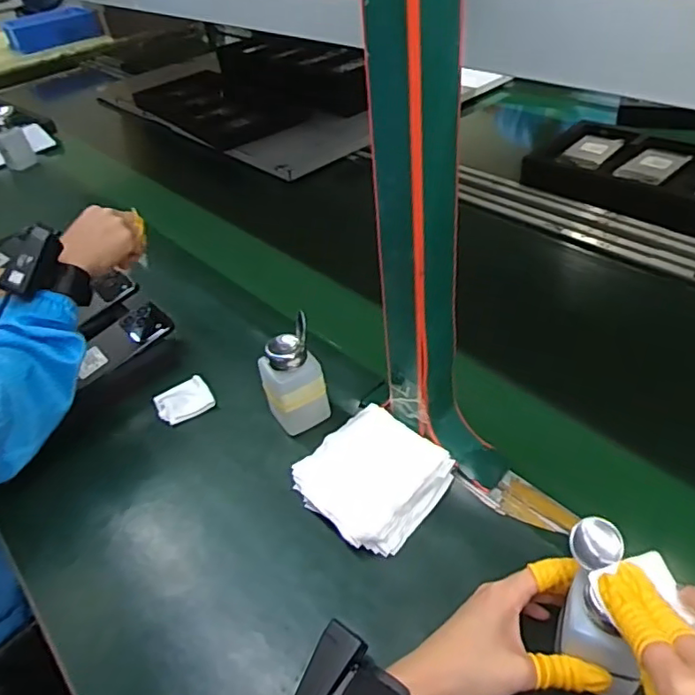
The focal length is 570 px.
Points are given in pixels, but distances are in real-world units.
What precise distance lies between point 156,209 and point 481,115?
1.235 metres

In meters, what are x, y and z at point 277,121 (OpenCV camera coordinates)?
(-0.160, -0.515, 1.301)

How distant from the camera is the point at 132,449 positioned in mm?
616

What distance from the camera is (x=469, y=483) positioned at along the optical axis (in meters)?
0.534

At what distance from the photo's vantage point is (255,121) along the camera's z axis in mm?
1295

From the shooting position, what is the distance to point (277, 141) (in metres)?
1.266

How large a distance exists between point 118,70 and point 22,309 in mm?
1959

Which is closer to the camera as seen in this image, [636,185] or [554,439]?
[554,439]

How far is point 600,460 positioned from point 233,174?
0.904m

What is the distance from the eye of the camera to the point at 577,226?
847 millimetres

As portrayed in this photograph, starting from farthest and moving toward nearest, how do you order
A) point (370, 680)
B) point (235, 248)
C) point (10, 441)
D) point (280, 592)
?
point (235, 248), point (10, 441), point (280, 592), point (370, 680)

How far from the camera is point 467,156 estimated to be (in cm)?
192.0

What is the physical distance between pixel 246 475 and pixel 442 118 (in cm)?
37.7

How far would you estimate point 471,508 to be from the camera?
51.2cm

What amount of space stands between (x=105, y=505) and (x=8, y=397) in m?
0.137

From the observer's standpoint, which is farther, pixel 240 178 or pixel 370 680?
pixel 240 178

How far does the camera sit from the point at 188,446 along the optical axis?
60.3 cm

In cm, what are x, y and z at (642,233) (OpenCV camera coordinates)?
(43.5, -16.7, 84.1)

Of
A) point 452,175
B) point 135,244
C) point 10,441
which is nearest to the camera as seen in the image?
point 452,175

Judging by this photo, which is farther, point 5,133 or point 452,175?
point 5,133

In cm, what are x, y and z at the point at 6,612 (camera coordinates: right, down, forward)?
(-42.0, 32.6, 70.4)

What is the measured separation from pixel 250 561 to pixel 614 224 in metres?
0.722

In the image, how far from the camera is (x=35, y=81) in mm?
1877
